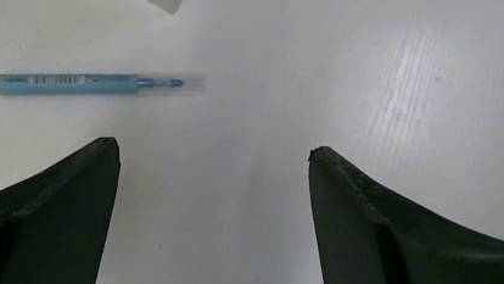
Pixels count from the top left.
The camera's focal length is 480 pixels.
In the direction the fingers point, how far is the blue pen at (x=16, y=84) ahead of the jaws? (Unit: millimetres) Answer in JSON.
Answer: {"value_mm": 87}
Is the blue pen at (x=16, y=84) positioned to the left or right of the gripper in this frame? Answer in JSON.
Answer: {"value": "left"}
